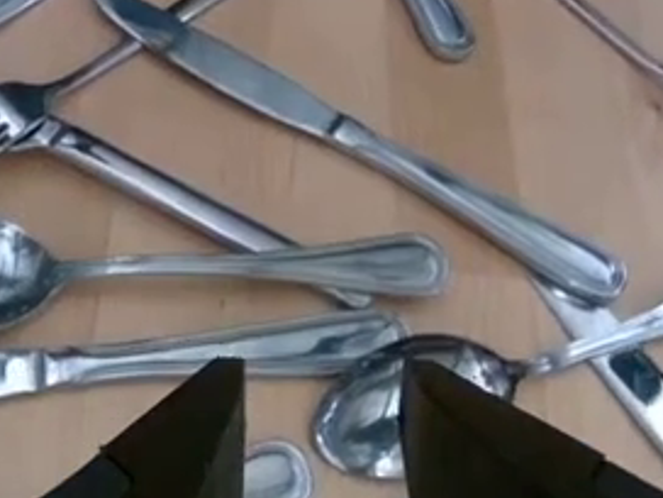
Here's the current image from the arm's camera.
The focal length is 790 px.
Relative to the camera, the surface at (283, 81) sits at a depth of 0.287 meters.
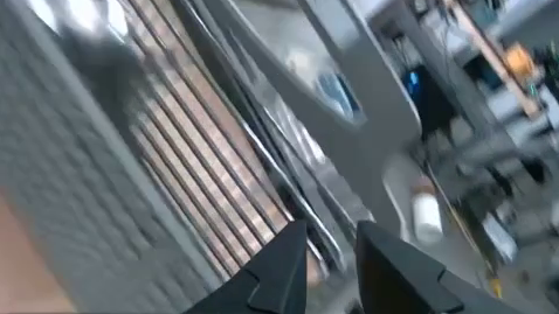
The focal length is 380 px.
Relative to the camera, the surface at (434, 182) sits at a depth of 2.701 meters.
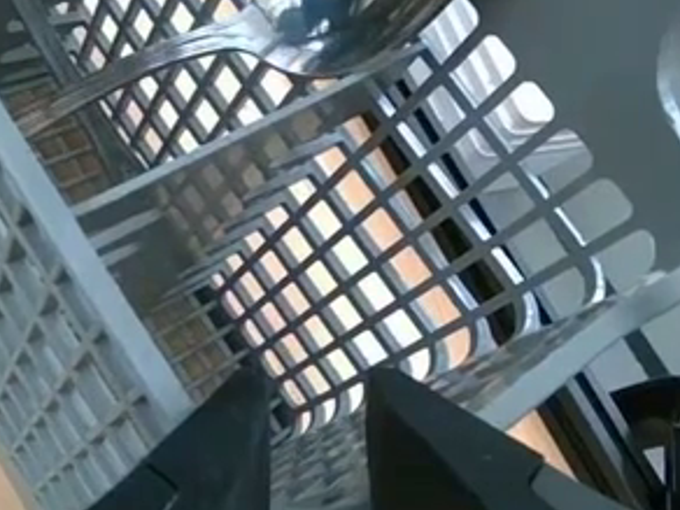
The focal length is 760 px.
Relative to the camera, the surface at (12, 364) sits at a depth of 0.153 meters.
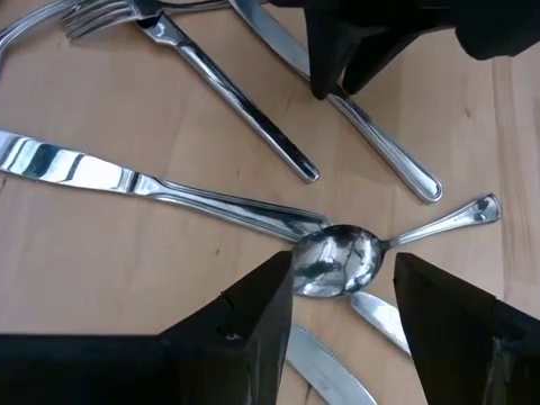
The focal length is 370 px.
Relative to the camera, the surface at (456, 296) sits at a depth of 0.071 meters.
